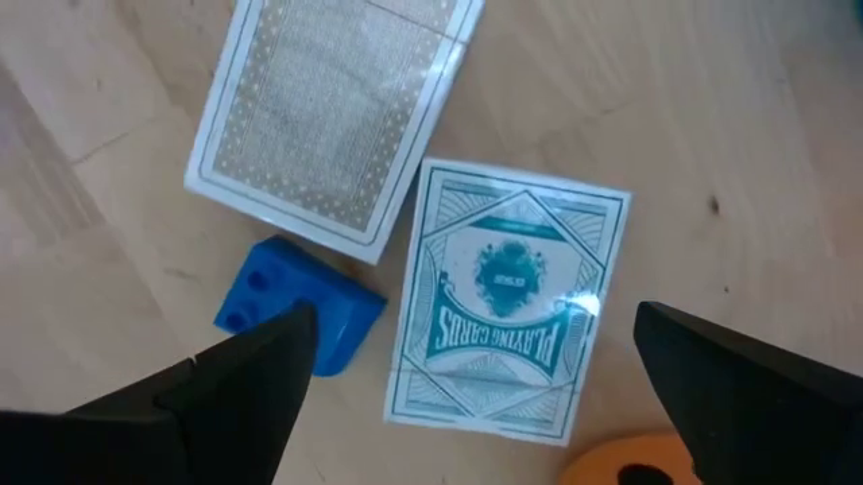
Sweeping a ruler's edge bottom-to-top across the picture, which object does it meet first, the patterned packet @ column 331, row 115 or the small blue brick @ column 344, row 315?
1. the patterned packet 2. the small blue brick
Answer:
2.
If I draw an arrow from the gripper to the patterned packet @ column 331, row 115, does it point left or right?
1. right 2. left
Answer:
2.
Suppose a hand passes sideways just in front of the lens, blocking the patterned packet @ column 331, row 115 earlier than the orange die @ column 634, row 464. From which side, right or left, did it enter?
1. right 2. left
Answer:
2.
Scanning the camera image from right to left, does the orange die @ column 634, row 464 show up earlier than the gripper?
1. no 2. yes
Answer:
2.
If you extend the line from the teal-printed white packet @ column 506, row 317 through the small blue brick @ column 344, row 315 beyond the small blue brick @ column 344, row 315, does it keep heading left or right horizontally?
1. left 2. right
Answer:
1.
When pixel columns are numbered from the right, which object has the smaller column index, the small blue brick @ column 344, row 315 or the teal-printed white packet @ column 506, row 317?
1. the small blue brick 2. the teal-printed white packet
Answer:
2.
